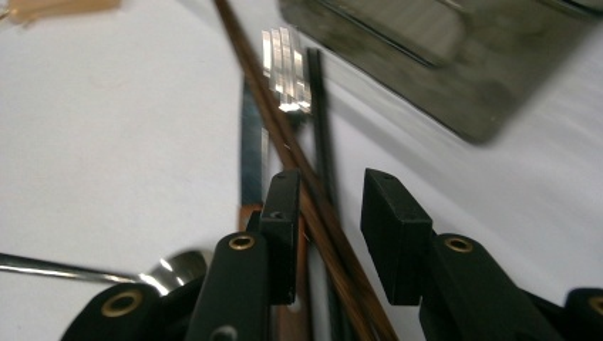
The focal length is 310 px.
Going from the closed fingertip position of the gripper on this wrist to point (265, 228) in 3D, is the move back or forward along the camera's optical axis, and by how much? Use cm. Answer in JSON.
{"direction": "back", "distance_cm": 4.1}

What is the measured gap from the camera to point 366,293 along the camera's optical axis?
0.341ft

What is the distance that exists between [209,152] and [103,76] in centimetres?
10.2

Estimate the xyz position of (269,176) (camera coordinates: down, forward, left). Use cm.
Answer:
(0.3, 15.5, 1.6)

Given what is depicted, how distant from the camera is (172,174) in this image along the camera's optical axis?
0.534 feet

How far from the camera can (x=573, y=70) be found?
0.163 meters

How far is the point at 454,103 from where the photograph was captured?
0.461 ft

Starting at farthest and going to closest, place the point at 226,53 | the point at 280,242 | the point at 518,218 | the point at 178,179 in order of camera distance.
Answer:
the point at 226,53, the point at 178,179, the point at 518,218, the point at 280,242

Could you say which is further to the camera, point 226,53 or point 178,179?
point 226,53

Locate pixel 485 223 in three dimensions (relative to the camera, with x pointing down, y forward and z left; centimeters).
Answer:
(2.4, 13.7, -8.2)

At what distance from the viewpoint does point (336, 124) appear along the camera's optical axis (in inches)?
6.52

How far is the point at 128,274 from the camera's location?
14.3 centimetres

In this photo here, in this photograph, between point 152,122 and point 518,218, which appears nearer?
point 518,218

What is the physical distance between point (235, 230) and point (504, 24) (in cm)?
13.1

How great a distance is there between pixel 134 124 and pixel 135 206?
0.053m

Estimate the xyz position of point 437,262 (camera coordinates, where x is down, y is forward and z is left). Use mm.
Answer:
(19, 64, -28)

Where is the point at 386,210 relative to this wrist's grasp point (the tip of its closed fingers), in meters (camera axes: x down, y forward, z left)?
(0.004, -0.033, -0.013)

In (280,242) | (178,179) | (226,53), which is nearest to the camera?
(280,242)

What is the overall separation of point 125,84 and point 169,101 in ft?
0.121

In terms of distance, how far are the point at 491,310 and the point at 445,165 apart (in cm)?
11.0

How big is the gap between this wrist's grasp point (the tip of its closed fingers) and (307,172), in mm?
42

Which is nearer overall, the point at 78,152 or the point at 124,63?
the point at 78,152

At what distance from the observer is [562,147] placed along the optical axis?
0.148m

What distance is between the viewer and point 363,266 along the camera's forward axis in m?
0.122

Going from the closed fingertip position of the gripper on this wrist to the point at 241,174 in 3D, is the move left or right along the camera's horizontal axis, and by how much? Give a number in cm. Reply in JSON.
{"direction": "left", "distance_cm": 3.9}

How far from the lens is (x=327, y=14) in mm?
161

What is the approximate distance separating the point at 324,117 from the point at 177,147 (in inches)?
3.25
